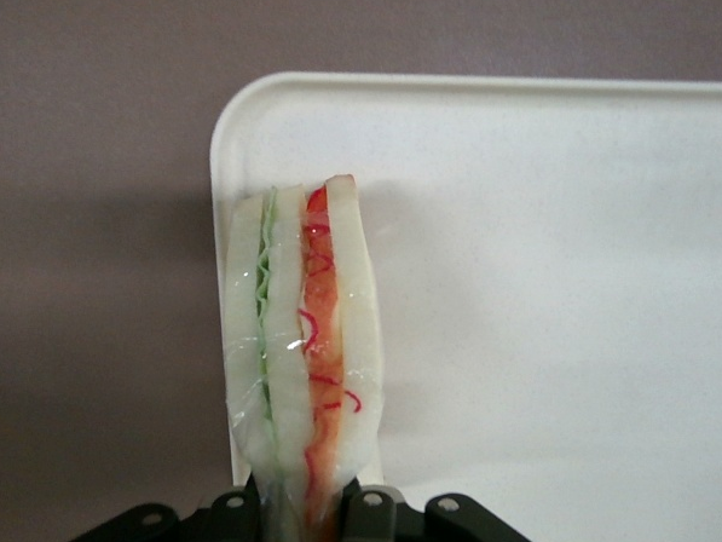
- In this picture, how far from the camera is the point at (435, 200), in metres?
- I'd say 0.206 metres.
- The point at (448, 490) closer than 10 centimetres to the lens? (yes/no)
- No
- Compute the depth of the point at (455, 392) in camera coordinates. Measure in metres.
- Estimated at 0.228 metres.
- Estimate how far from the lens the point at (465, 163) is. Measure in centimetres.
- I'd estimate 20.3 centimetres.
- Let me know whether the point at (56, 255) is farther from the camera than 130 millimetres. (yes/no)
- Yes
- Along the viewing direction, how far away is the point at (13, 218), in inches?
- Looks like 8.4 inches.
